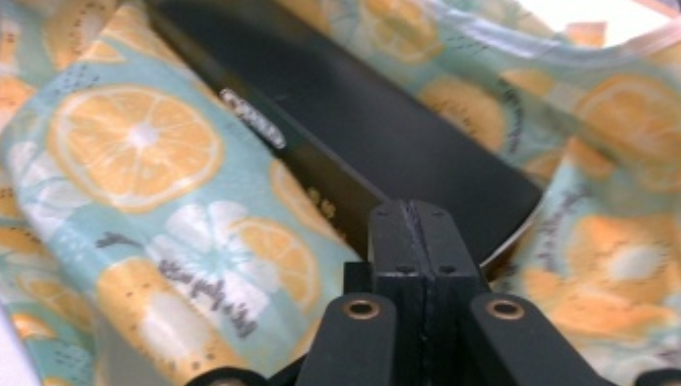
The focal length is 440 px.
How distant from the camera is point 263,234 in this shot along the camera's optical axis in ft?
0.458

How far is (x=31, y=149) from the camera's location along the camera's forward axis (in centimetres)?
14.0

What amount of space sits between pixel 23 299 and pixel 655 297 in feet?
0.637

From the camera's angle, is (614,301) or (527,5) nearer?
(614,301)

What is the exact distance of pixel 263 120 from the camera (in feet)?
0.569

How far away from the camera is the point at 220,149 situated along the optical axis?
0.516 feet

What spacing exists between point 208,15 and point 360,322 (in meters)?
0.176

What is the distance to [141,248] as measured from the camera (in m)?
0.125

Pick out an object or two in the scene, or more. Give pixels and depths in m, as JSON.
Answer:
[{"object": "box", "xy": [344, 118], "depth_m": 0.166}, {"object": "cloth", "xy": [131, 149], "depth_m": 0.147}]

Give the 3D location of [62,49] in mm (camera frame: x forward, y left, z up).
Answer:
(194, 117, 60)

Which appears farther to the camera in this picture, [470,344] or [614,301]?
[614,301]

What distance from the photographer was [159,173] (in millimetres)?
144

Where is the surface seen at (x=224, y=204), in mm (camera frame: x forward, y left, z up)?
(142, 36, -4)

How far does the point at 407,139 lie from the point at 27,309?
13.2cm

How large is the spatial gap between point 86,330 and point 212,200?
57 mm

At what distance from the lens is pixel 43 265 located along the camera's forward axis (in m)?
0.150

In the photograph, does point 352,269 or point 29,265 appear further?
point 29,265

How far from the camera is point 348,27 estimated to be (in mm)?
209
